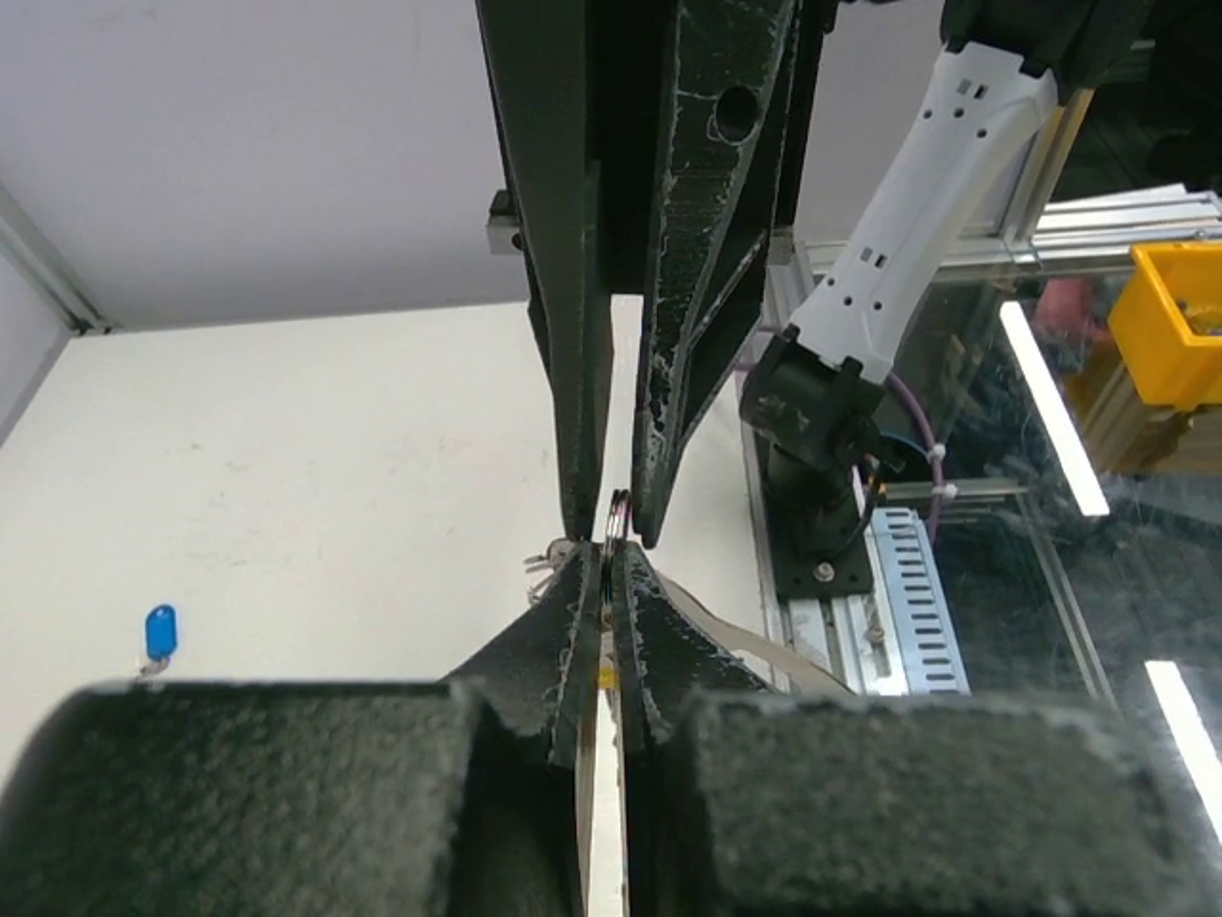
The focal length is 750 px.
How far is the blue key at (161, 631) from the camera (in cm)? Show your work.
Actual span ≈ 4.3 cm
Opposite edges: (161, 606), (161, 660)
Span in pixels = 660 - 606 = 54 px
Depth = focal length × actual span / span in pixels = 750 × 4.3 / 54 = 59.7 cm
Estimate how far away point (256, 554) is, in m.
0.607
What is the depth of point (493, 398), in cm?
68.4
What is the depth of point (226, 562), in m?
0.605
